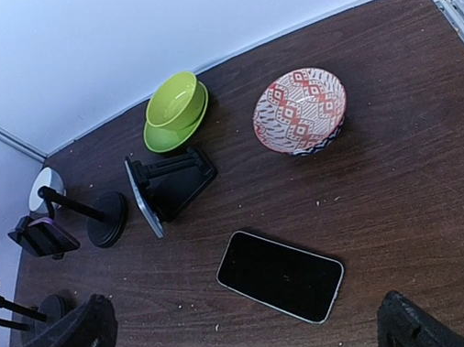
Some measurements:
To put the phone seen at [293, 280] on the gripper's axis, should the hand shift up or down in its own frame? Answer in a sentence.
In the gripper's frame, pointing straight at the phone seen at [293, 280] requires the gripper to move down.
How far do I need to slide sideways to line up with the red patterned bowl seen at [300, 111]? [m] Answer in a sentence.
To line the gripper up with the red patterned bowl seen at [300, 111], it needs to move 0.077 m to the right.
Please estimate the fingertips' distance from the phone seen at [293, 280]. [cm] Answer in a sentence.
The separation between the fingertips and the phone seen at [293, 280] measures 24.5 cm.
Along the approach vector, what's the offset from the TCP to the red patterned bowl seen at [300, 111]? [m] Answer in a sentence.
The forward distance from the fingertips along the approach axis to the red patterned bowl seen at [300, 111] is 0.332 m.
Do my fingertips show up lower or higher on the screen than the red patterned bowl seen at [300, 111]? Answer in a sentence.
In the picture, the fingertips appear lower than the red patterned bowl seen at [300, 111].
